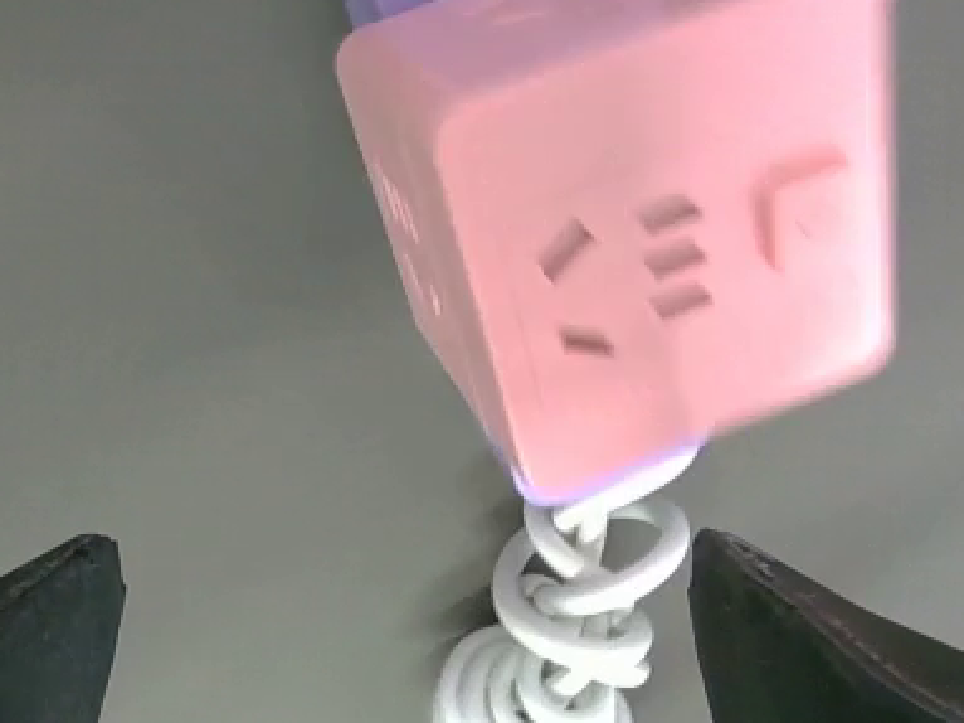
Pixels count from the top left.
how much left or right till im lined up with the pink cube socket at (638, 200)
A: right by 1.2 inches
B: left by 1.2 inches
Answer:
A
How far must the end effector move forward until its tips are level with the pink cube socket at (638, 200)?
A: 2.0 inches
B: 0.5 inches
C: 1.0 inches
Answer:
C
